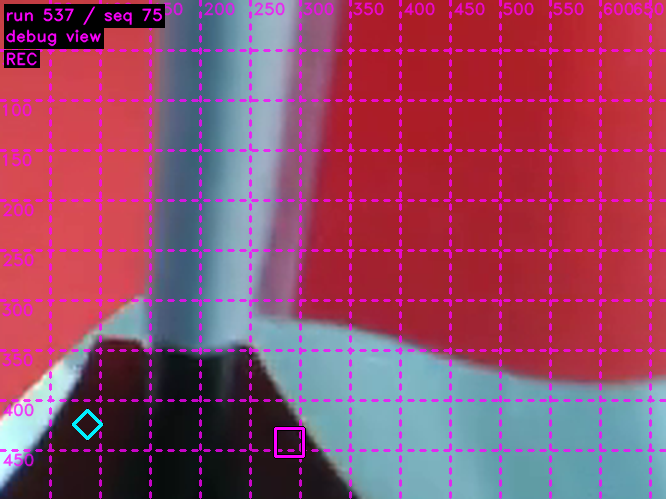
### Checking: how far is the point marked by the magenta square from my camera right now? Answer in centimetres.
9.8 centimetres.

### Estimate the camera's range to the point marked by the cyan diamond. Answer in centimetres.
9.7 centimetres.

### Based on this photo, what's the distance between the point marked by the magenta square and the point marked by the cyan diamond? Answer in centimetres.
1.6 centimetres.

